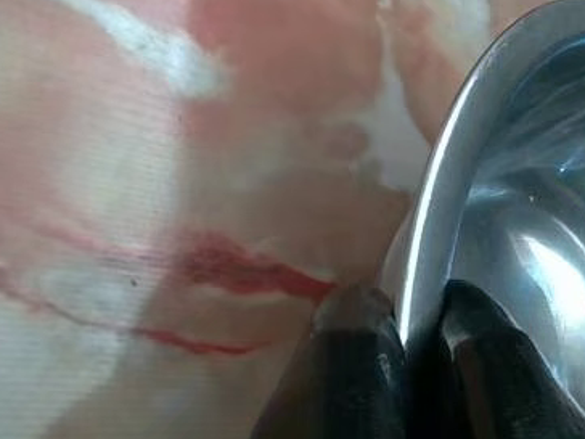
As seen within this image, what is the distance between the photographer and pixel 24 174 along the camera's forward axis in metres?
0.121

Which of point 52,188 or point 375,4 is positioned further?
point 375,4

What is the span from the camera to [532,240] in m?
0.172

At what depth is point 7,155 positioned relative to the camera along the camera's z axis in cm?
12.0

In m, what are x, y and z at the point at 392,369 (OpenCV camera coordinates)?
(0.011, 0.016, 0.070)

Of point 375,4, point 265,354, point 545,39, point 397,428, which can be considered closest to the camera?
point 397,428

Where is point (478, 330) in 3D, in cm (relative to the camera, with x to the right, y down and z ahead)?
(2.2, 1.3, 7.5)

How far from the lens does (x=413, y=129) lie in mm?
182

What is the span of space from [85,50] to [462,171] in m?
0.083

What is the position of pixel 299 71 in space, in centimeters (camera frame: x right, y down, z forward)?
(0.2, -3.6, 16.6)

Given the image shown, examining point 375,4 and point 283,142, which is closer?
point 283,142

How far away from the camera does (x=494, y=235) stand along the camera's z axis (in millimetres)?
164

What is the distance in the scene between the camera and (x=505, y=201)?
16.8 centimetres

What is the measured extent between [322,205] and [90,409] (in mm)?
70

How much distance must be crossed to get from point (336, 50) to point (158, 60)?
0.052 m

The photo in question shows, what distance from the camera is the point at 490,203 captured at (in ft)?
0.541

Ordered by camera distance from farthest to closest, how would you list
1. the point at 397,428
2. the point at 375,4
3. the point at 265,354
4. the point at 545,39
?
the point at 375,4 > the point at 265,354 > the point at 545,39 > the point at 397,428

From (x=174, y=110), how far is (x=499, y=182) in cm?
8.2

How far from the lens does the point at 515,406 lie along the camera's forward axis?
64mm

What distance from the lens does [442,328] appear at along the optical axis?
0.261 ft

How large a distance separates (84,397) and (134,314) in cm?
1.7

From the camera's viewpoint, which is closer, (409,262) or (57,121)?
(409,262)
